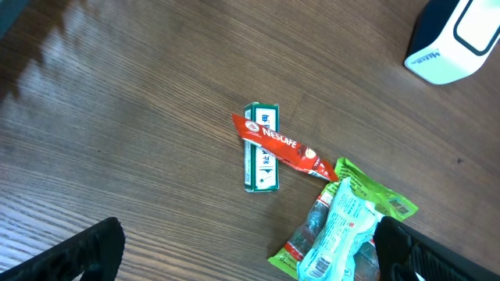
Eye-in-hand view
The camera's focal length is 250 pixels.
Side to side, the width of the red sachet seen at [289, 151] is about 2.6 centimetres.
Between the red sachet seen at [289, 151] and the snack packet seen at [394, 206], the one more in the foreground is the red sachet.
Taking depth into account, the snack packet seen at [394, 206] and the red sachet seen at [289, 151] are 18.0 centimetres apart.
